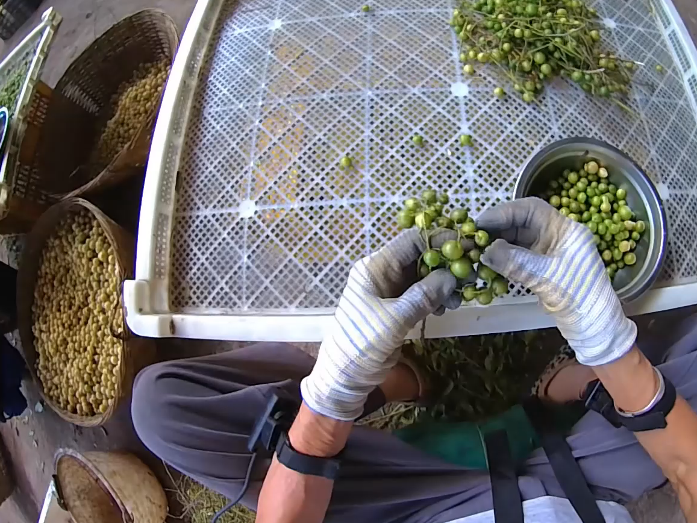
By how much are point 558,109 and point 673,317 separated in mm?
588

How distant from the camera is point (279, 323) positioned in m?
0.362

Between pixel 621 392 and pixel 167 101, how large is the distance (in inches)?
24.93

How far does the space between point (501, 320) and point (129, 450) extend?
1.011 m

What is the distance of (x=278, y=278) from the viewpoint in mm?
413

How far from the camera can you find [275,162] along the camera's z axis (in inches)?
17.35

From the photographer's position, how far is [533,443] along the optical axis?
469 millimetres

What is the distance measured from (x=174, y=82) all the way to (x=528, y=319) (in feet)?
1.782

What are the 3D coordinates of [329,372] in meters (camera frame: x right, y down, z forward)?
(-0.016, 0.081, 0.265)

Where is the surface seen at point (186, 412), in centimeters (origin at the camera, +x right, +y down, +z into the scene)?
(-16.7, 14.9, 32.3)

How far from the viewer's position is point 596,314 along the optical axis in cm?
22.4

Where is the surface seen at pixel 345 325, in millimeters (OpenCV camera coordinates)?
(-3, 46, 268)

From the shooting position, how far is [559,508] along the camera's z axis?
288 millimetres

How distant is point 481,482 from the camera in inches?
14.11

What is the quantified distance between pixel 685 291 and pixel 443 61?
42.7 centimetres

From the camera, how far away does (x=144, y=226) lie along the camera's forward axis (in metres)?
0.416

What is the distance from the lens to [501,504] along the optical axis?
314 millimetres

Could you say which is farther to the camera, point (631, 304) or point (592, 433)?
point (592, 433)

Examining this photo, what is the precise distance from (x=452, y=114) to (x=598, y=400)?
0.372m
